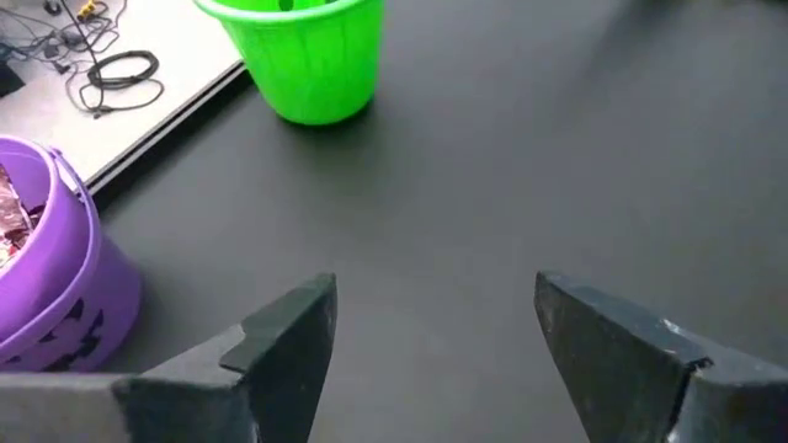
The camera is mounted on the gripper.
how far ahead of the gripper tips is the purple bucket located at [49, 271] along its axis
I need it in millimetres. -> 93 mm
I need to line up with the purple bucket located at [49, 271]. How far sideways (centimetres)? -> Left by 19.7 cm
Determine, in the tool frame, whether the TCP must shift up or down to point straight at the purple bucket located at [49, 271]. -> Down
